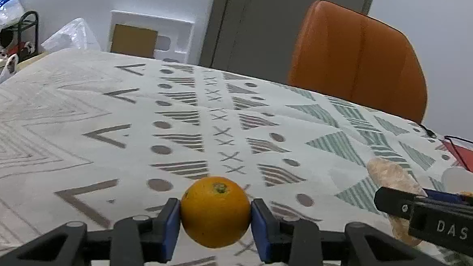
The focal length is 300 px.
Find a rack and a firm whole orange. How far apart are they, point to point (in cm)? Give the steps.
Rack: at (30, 19), depth ≈ 144.1 cm
Firm whole orange: at (215, 207), depth ≈ 13.6 cm
Offset in the image plane ≈ 132.0 cm
Depth offset = 144.1 - 13.6 = 130.5 cm
Straight-line distance = √(offset in the image plane² + depth offset²) = √(132.0² + 130.5²) = 185.6 cm
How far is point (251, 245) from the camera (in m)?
0.203
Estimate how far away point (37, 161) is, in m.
0.210
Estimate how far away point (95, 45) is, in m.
1.461
